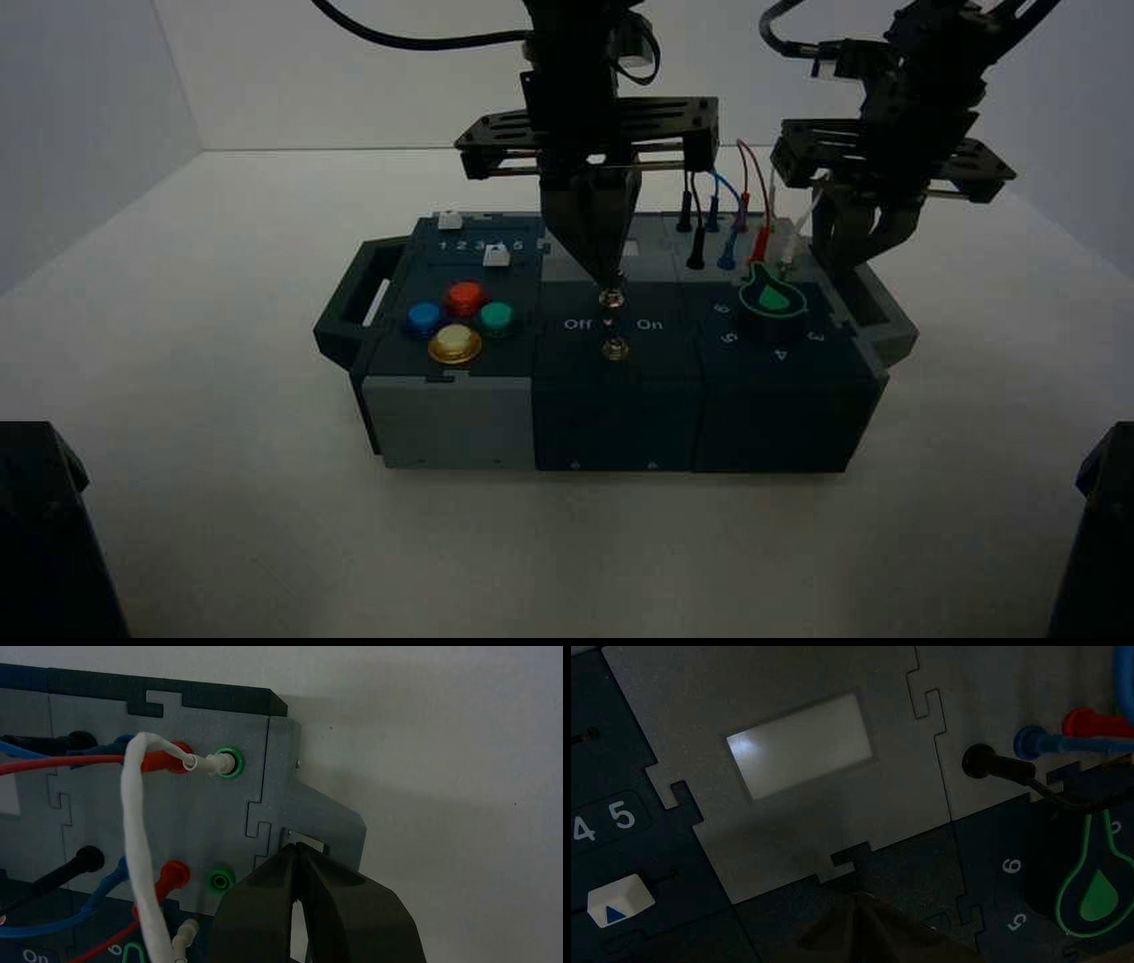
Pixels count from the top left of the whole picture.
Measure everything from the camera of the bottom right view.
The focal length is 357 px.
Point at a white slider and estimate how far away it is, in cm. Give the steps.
Location: (619, 900)
Edge pixels: (611, 882), (626, 919)
Size in pixels = sqrt((626 - 611)^2 + (919 - 882)^2) = 40 px
Actual size ≈ 1.4 cm
Depth = focal length * actual size / size in pixels = 357 * 1.4 / 40 = 12.5 cm
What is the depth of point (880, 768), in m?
0.134
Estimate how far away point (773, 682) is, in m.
0.117
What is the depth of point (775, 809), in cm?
13.1
